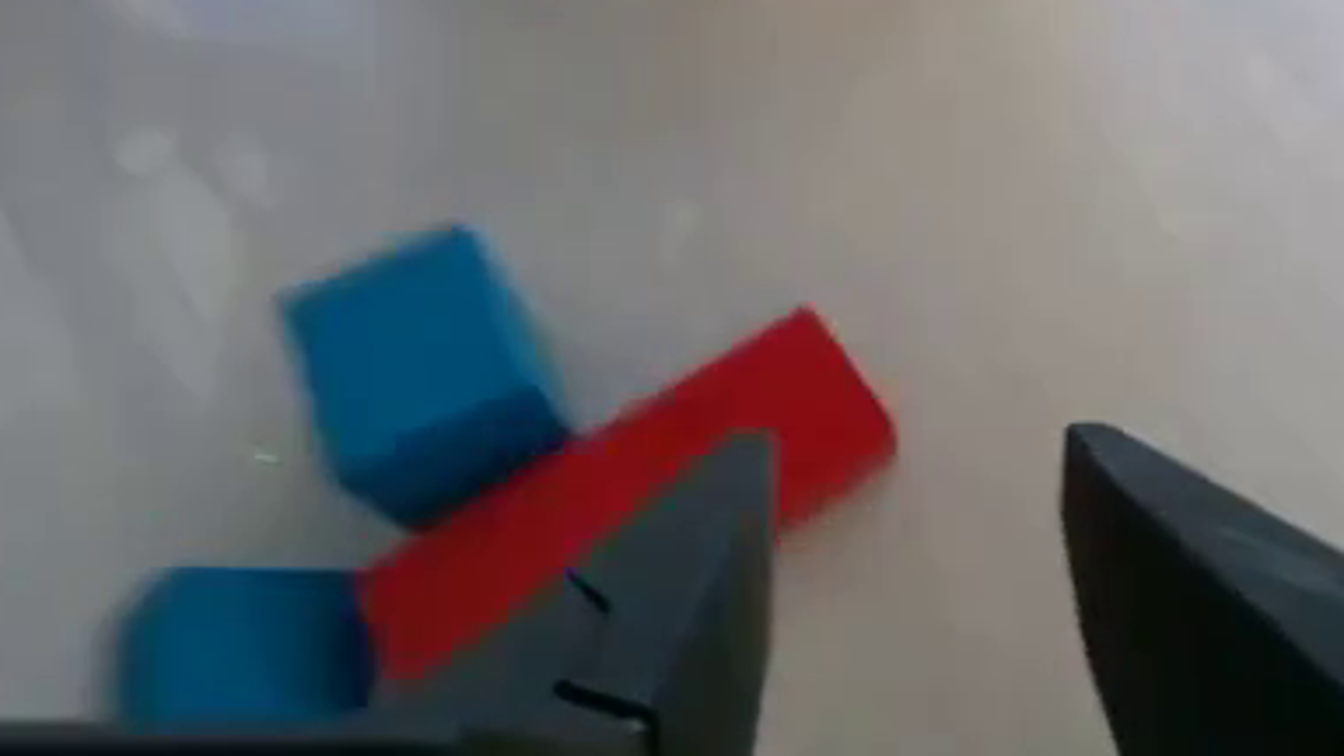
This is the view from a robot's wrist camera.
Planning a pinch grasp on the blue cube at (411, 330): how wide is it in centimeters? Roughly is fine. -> Around 3 centimeters, I'd say.
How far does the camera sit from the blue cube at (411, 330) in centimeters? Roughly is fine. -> Maybe 15 centimeters.
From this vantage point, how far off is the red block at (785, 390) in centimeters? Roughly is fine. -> The camera is 16 centimeters from the red block at (785, 390).
